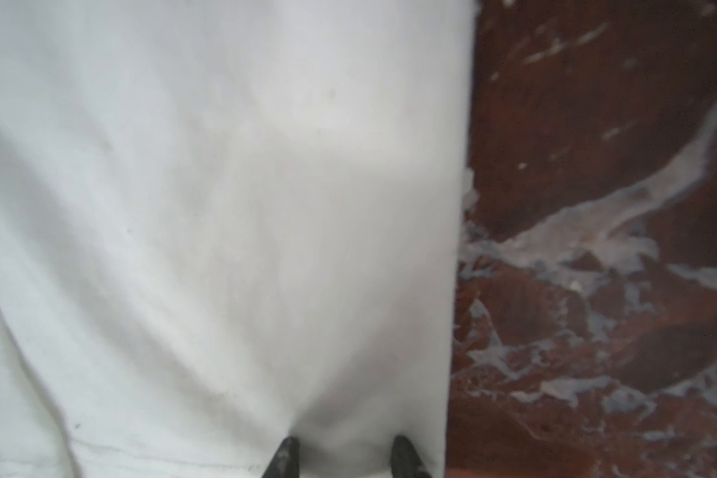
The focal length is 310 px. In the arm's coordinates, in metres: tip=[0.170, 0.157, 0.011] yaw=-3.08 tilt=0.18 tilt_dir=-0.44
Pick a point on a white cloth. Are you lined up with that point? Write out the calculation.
White cloth: pixel (189, 172)
Where the gripper would land: (339, 442)
Error right in the picture ≈ -0.032 m
Error up in the picture ≈ 0.076 m
Picture right, in the arm's axes = (cos(yaw), sin(yaw)) = (cos(-3.08), sin(-3.08)) = (-0.998, -0.062)
Picture up, in the arm's axes = (-sin(yaw), cos(yaw)) = (0.062, -0.998)
Move = error right × picture right + error up × picture up = -0.032 × (-0.998, -0.062) + 0.076 × (0.062, -0.998) = (0.037, -0.074) m
Target = tip + move = (0.170, 0.157) + (0.037, -0.074) = (0.207, 0.083) m
Length of the move = √(0.037² + (-0.074)²) = 0.083 m
Lined up (within 0.02 m)? 0.083 ≥ 0.02, so no
